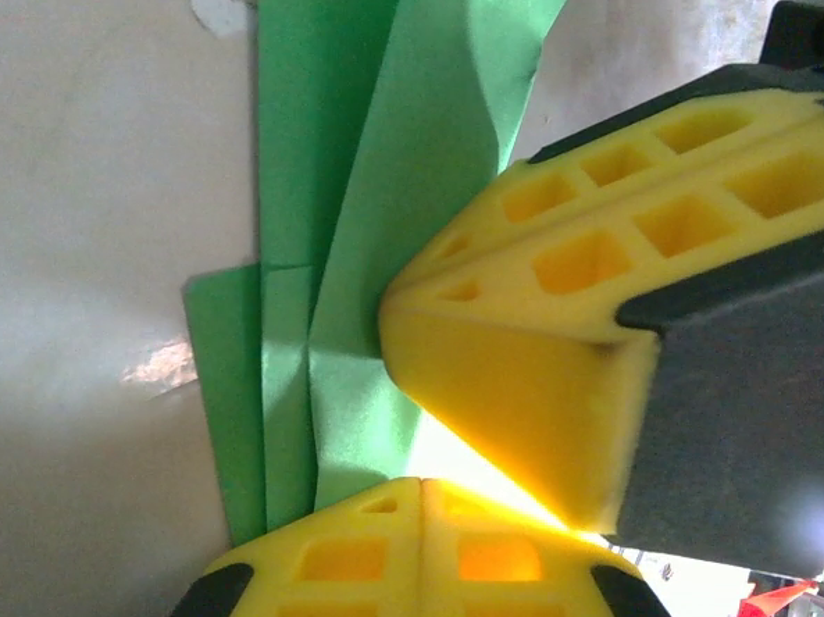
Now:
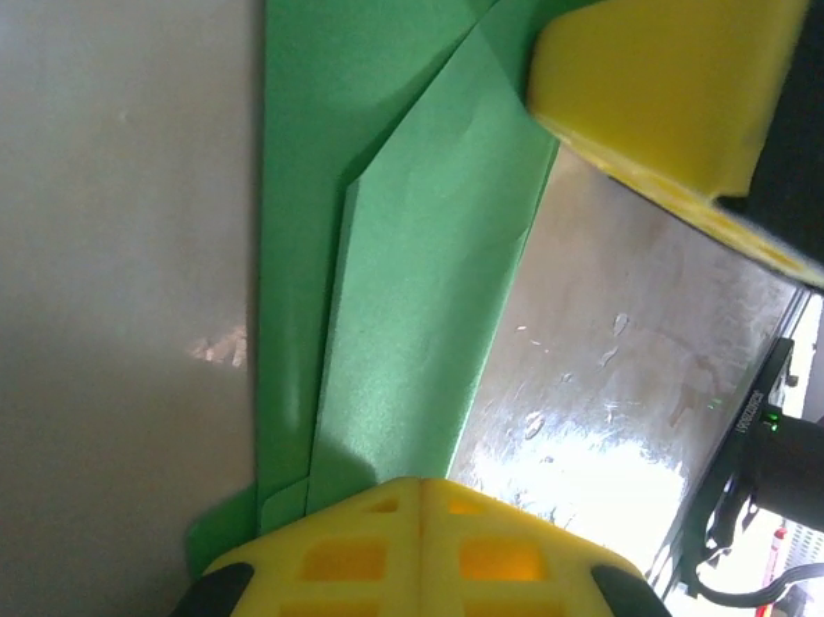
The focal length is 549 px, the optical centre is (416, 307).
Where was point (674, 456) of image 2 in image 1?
hidden
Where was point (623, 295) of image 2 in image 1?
hidden
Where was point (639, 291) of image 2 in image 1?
hidden
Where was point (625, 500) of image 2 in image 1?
hidden
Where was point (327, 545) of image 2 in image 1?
on the gripper
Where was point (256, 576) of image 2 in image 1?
on the gripper
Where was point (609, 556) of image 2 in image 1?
on the gripper
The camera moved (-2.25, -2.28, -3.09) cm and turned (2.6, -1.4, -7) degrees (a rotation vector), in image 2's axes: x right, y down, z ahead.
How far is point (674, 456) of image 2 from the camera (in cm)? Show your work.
Match in image 1: hidden, so can't triangulate
Estimated depth: about 23.7 cm
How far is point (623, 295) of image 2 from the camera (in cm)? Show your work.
Match in image 1: hidden, so can't triangulate
Estimated depth: about 15.4 cm
